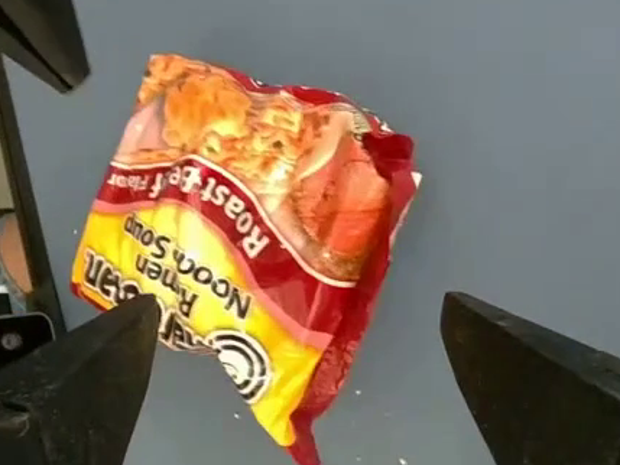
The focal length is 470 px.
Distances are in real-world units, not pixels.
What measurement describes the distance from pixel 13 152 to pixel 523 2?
0.265 m

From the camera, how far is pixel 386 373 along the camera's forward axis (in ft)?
0.546

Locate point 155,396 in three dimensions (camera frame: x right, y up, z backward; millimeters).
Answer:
(-69, -74, -205)

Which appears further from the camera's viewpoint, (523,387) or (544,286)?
(544,286)

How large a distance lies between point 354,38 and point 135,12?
4.65 inches

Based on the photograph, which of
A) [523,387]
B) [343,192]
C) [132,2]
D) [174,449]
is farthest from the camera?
[132,2]

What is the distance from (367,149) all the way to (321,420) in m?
0.100

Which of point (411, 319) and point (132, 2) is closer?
point (411, 319)

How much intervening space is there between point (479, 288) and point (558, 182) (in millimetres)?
40

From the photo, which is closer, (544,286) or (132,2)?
(544,286)

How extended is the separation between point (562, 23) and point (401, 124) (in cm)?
5.6

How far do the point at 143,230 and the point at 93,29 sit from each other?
0.138 meters

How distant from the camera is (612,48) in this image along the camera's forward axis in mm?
147

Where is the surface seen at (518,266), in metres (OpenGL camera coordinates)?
(0.064, -0.011, -0.153)

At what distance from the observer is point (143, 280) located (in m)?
0.162

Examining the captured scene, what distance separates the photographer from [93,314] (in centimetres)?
22.5

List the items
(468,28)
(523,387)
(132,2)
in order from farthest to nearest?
(132,2), (468,28), (523,387)

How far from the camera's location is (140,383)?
92 mm

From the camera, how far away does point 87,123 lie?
23.5cm

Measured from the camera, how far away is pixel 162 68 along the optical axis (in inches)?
7.17

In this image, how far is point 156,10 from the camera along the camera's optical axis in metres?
0.220

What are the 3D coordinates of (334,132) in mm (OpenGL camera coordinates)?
(7, 31, -147)

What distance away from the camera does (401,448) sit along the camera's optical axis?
0.163m
